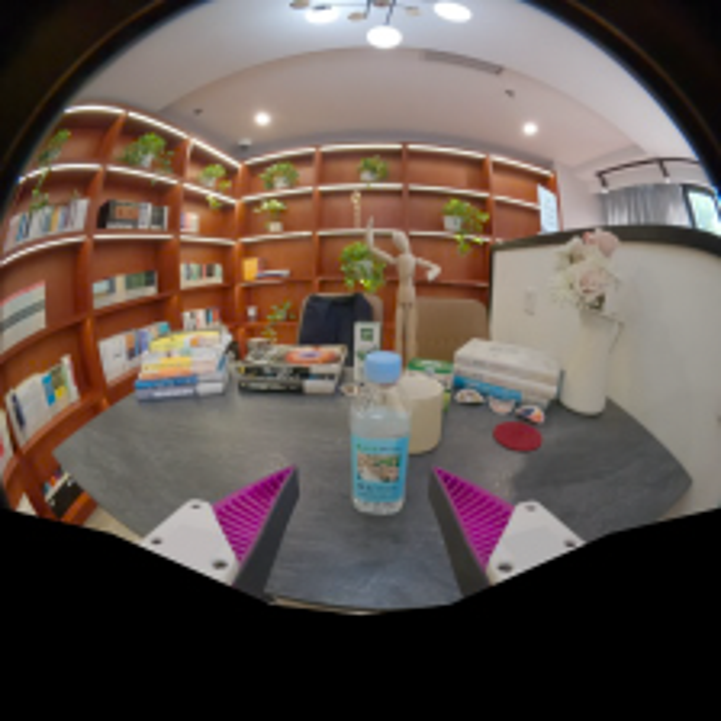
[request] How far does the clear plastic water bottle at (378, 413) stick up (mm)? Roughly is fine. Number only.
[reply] 158
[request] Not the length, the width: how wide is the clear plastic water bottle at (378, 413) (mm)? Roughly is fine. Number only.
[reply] 48
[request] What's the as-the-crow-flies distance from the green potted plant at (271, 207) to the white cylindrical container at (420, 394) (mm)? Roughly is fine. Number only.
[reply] 2582
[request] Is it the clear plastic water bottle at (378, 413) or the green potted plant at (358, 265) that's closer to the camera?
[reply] clear plastic water bottle
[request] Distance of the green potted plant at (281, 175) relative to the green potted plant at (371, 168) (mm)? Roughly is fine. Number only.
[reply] 844
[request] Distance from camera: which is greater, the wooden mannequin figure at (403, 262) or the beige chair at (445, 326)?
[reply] beige chair
